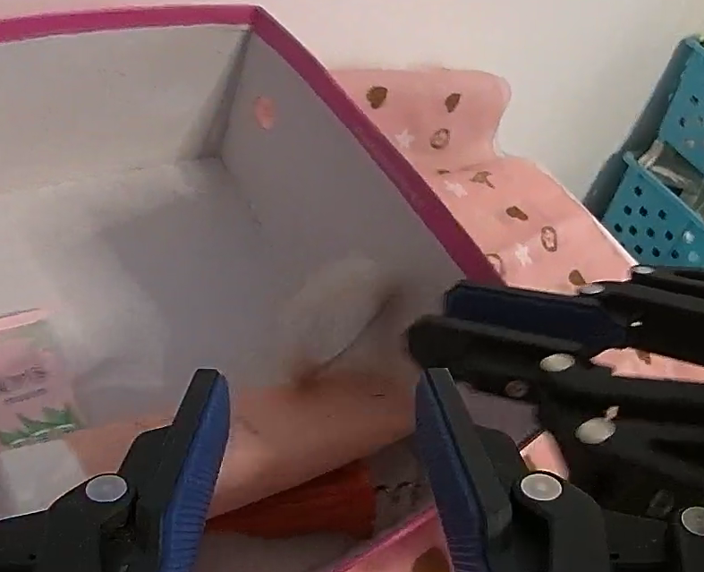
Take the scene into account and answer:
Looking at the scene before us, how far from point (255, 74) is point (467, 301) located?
18.1 cm

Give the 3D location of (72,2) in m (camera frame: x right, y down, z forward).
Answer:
(-0.138, -0.139, 0.221)

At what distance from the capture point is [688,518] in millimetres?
67

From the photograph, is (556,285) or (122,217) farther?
(556,285)

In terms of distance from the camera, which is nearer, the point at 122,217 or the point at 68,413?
the point at 68,413

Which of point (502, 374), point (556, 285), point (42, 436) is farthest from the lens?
point (556, 285)

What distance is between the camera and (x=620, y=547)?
6.8cm

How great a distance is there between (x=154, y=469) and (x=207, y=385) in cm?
2.6

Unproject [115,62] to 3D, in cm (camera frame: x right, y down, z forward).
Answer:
(-11.1, -10.4, 22.7)

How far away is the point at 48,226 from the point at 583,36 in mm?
510

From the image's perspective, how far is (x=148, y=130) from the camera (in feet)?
0.89

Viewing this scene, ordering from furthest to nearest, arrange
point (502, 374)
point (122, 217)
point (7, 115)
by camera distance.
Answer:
point (122, 217) → point (7, 115) → point (502, 374)

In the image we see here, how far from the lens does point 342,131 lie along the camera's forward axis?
22.8 centimetres

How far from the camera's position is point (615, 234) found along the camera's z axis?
82.5cm

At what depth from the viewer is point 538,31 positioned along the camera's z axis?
443 millimetres

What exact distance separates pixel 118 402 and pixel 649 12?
657 millimetres

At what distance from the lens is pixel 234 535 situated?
0.19 metres

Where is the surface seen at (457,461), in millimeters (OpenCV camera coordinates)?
(18, 29, 87)

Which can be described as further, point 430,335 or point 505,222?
point 505,222

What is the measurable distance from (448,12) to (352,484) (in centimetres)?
33.2

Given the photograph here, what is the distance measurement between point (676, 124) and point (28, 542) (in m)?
0.87

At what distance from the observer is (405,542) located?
217 millimetres

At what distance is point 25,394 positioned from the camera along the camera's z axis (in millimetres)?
193
